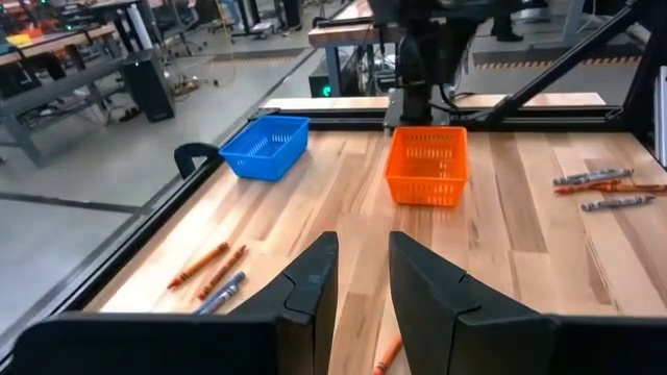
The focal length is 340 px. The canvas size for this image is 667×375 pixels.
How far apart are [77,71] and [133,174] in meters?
1.59

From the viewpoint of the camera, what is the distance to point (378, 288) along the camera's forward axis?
38.5cm

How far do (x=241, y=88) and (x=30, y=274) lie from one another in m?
2.60

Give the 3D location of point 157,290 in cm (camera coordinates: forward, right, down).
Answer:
(42.4, -22.5, 12.6)

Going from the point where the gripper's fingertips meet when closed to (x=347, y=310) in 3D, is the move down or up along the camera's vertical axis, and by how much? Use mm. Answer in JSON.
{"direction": "down", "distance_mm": 112}

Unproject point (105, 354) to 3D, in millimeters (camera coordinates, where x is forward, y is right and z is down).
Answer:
(34, -24, 17)

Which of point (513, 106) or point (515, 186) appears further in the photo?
point (513, 106)

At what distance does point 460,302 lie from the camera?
62mm

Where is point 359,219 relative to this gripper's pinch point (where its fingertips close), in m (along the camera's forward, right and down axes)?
(0.376, 0.024, 0.023)

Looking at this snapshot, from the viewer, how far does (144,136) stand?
3045 millimetres

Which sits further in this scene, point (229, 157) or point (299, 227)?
point (229, 157)

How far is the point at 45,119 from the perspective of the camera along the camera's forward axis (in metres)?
3.03

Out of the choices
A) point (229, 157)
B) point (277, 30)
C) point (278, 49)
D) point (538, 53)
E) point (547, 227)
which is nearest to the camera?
point (547, 227)

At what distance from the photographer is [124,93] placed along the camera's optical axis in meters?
3.84

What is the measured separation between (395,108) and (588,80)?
292.4 cm

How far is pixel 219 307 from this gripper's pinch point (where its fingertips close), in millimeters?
338

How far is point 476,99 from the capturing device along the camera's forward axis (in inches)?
29.25

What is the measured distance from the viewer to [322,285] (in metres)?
0.07

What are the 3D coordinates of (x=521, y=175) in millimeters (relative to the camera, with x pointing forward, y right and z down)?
(517, 287, -23)

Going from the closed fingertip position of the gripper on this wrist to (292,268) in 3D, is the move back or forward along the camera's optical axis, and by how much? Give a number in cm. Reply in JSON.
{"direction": "back", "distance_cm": 3.3}

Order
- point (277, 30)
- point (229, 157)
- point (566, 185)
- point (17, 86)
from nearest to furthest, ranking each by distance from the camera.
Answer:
point (566, 185)
point (229, 157)
point (17, 86)
point (277, 30)

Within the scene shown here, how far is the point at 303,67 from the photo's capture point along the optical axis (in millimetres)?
4012

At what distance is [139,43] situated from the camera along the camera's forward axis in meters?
3.85

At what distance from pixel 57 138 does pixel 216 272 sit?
12.677 feet

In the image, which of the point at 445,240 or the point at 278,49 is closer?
the point at 445,240

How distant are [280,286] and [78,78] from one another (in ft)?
12.60

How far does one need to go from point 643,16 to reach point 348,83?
5.142ft
